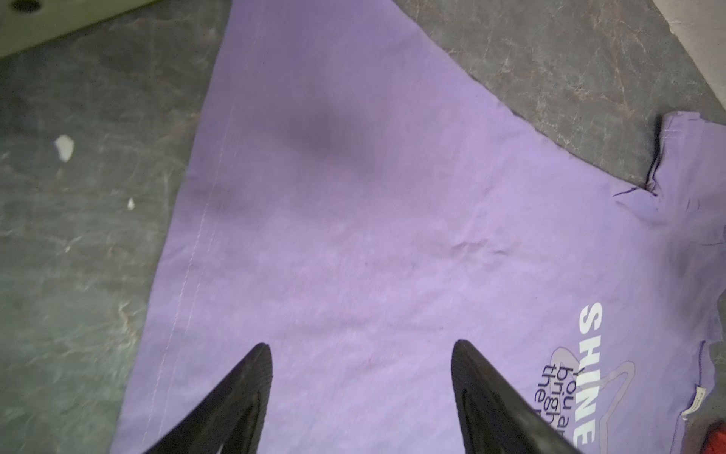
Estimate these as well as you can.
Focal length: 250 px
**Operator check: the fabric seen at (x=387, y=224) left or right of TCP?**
right

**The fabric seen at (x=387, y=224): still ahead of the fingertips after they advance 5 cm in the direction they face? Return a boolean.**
true

